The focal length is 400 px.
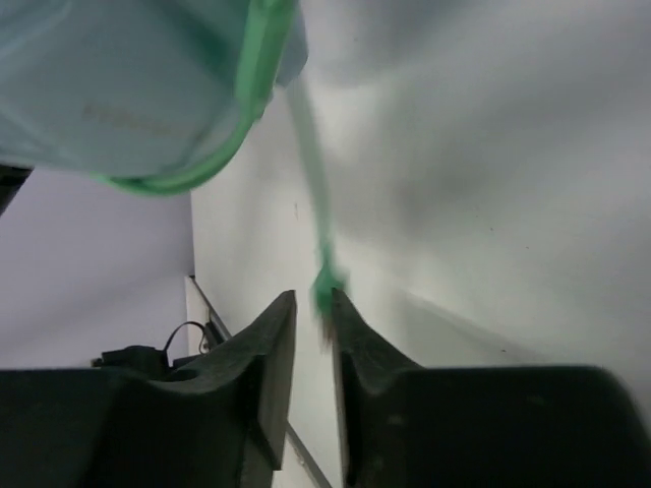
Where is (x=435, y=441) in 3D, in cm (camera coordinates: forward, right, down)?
(3.0, 0.8, 1.5)

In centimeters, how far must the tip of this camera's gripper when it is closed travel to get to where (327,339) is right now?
11.7

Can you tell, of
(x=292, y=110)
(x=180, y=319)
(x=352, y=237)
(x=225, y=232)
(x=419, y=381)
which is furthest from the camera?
(x=180, y=319)

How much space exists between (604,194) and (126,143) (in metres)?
0.125

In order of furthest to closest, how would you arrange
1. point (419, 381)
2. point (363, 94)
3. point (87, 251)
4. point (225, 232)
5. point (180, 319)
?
point (180, 319)
point (87, 251)
point (225, 232)
point (363, 94)
point (419, 381)

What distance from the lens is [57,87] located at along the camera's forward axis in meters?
0.085

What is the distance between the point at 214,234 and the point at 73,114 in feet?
1.478

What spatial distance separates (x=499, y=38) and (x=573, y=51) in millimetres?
26

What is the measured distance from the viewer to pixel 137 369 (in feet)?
1.508

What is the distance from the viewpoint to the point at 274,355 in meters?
0.087

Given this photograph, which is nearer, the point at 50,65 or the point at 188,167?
the point at 50,65

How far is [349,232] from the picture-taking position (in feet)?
0.727

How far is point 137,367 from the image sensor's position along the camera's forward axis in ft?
1.514

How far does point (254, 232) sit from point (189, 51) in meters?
0.286

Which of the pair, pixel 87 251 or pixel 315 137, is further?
pixel 87 251

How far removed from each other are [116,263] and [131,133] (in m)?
0.691

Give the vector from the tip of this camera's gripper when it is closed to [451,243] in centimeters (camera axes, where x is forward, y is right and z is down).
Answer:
(0.5, 5.2, -2.1)

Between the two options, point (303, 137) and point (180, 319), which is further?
point (180, 319)

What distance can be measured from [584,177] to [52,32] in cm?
12.9

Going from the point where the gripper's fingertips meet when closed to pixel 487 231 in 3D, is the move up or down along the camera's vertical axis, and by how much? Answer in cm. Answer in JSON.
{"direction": "up", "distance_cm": 2.5}

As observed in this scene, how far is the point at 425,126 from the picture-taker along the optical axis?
0.525 ft

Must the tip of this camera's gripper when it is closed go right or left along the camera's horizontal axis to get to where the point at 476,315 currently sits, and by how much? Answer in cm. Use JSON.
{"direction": "right", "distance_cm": 5.9}

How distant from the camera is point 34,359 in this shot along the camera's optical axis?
2.263ft

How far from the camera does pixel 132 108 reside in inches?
3.80

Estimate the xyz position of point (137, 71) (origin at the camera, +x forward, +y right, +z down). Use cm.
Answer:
(9.1, -4.4, -4.0)

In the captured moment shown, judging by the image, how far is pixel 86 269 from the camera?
0.690 meters

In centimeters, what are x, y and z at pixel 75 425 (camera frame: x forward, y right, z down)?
(3.1, -2.0, 1.4)
